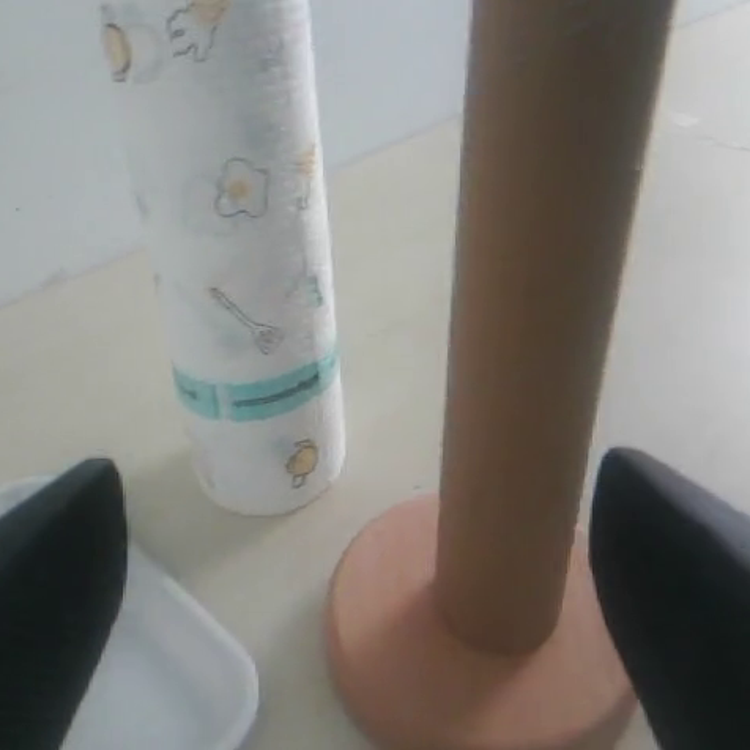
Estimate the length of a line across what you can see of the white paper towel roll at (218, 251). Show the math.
Physical size ≈ 7.7 cm
Endpoints: (150, 258), (329, 242)
Size in the image = √((329 − 150)² + (258 − 242)²) = 180 px
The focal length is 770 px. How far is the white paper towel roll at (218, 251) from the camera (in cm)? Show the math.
Depth = focal length × physical size ÷ size in the image = 770 × 7.7 ÷ 180 = 32.9 cm
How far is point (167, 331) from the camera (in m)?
0.356
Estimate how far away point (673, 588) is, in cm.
9.1
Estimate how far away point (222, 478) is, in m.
0.381
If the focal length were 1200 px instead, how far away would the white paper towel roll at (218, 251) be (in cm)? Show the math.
Depth = focal length × physical size ÷ size in the image = 1200 × 7.7 ÷ 180 = 51.3 cm
